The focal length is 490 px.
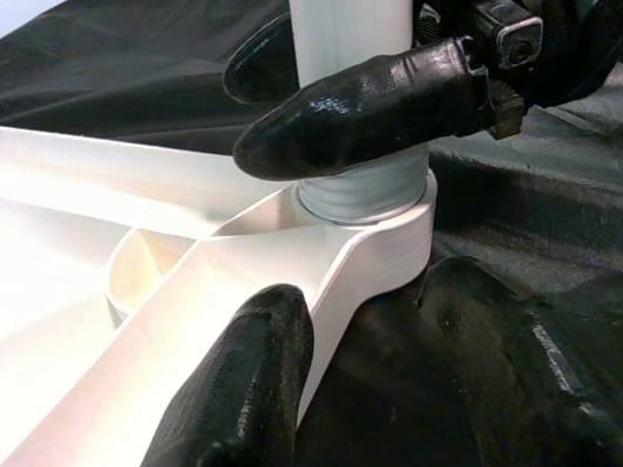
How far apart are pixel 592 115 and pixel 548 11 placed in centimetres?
14.9

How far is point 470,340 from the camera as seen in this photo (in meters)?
0.080

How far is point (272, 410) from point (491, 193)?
7.24 inches

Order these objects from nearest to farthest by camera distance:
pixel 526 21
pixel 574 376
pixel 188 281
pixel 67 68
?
pixel 574 376 < pixel 526 21 < pixel 188 281 < pixel 67 68

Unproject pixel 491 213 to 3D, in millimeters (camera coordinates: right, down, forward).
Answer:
(80, -9, 213)

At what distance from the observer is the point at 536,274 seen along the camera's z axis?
187 millimetres

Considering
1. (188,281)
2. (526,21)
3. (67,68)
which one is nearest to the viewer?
(526,21)

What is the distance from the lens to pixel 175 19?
0.481 meters

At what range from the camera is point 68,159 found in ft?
0.849

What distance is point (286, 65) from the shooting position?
0.596ft

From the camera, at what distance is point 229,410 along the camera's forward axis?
6.1 cm

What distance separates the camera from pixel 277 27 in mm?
172

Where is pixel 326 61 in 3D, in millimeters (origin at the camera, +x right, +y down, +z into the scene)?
(5, -50, 139)

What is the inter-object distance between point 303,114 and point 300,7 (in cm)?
3.2

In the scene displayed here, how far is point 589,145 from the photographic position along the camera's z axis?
23.5cm

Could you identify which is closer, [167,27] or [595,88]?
[595,88]

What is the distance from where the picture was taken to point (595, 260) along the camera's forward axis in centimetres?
18.4

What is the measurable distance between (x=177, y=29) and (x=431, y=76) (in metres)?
0.402

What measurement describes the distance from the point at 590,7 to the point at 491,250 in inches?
3.84

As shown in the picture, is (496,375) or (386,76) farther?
(386,76)

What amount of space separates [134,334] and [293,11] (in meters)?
0.104

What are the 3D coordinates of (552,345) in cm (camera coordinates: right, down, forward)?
(3.2, 1.5, 6.4)

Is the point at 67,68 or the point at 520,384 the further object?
the point at 67,68
